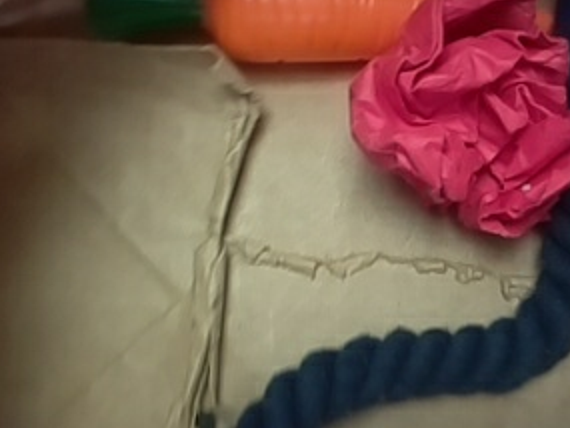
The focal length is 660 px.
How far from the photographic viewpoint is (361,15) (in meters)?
0.176

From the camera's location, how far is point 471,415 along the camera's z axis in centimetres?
17.6

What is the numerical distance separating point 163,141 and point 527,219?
0.101 metres

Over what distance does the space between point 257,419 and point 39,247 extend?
8.6 cm

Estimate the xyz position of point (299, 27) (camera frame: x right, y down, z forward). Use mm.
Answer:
(4, -49, 176)

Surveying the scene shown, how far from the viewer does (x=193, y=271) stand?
0.187m

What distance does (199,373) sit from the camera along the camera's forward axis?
0.592 feet

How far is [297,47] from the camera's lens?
0.179 meters

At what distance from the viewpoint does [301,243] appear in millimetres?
186

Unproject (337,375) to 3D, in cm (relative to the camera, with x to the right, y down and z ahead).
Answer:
(1.3, 3.9, 15.8)

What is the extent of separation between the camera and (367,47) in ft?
0.588

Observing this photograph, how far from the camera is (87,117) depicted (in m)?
0.195

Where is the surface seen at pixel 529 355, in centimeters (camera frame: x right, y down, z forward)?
(6.2, 3.6, 16.5)

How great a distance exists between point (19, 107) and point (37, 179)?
2.2cm

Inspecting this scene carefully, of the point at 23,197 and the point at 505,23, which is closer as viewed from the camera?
the point at 505,23

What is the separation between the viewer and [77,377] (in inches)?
7.30

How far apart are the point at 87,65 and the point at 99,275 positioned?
0.061 meters

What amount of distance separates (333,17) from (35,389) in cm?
13.3

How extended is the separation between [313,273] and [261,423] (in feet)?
0.156
